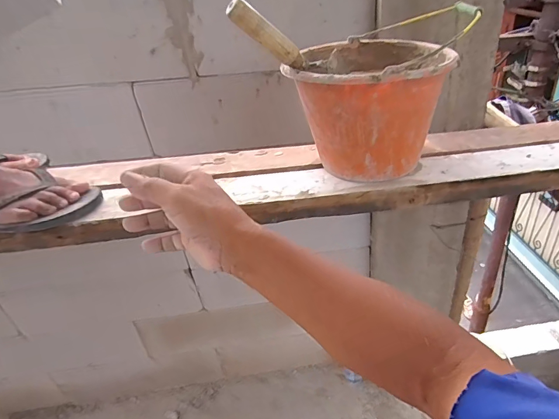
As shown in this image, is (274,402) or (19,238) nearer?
(19,238)

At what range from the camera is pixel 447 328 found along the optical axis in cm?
31.0

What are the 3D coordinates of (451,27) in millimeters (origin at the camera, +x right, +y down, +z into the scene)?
(409, -431, 871)

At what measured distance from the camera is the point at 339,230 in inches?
49.54

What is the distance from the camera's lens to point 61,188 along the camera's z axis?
0.703m

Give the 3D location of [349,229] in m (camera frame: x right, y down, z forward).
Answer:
(0.238, 0.065, 1.263)

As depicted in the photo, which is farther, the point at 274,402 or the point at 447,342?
the point at 274,402

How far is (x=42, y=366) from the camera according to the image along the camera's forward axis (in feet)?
5.149

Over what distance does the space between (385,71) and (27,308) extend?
142.3cm

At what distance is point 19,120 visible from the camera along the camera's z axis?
1040mm

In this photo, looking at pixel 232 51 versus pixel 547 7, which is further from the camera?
pixel 547 7

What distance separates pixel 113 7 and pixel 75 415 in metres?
1.531

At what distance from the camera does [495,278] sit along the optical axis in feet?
8.152

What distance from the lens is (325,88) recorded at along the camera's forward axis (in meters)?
0.586

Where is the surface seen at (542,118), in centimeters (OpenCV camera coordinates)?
(125.7, -43.5, 169.7)

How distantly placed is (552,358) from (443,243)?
0.996 meters

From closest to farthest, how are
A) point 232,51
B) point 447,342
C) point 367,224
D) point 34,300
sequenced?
1. point 447,342
2. point 232,51
3. point 367,224
4. point 34,300

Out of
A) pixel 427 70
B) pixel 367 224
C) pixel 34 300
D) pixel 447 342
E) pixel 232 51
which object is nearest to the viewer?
pixel 447 342

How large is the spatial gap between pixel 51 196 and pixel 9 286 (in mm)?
887

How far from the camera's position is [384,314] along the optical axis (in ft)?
1.064

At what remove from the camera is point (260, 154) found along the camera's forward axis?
2.691ft

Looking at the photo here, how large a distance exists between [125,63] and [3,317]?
0.988 metres

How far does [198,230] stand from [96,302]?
1.286 m
